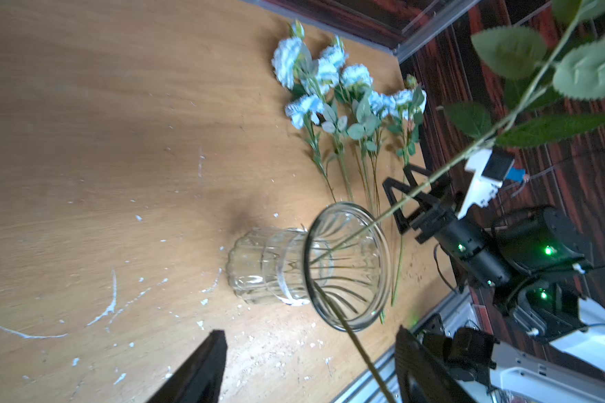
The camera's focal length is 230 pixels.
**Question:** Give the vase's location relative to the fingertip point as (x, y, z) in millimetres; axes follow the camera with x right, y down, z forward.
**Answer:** (-32, 10, 139)

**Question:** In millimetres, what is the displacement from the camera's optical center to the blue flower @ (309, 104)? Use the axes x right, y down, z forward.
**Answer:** (8, -180, 423)

